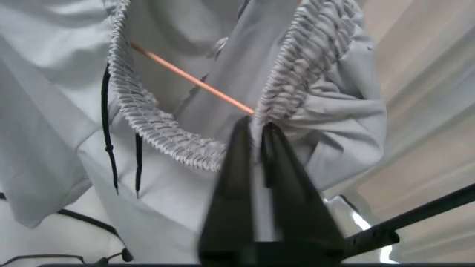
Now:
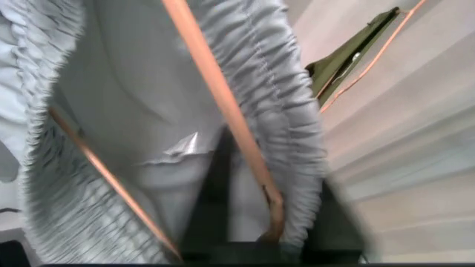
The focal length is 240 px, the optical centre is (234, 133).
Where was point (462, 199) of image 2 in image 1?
[453, 151]
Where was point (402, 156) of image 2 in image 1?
[389, 125]
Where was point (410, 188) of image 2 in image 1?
[404, 153]
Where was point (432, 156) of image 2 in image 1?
[415, 118]
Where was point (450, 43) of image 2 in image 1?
[400, 13]
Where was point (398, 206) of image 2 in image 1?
[398, 174]
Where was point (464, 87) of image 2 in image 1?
[424, 47]
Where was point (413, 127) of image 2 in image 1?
[390, 95]
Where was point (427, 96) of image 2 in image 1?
[395, 64]
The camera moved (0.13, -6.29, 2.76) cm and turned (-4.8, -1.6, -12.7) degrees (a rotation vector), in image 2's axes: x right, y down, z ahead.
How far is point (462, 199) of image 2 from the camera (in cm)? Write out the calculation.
In image 1: (453, 151)
Lens distortion: too large to triangulate
Estimated depth ≈ 86.3 cm
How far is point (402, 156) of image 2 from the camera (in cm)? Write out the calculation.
In image 1: (389, 125)
Lens distortion: small
With the camera's turn undone = (389, 125) rotated by (4.8, 1.6, 12.7) degrees = (399, 140)
Disparity in y = 140 - 156 = -16 px
Pixels from centre = 140 - 133 = 7 px
Depth = (focal length * move down - pixels from centre * move ahead) / disparity = (240 * (-6.29) - 7 * 2.76) / (-16) = (-1509.6 - 19.32) / (-16) = -1528.92 / (-16) = 95.6 cm
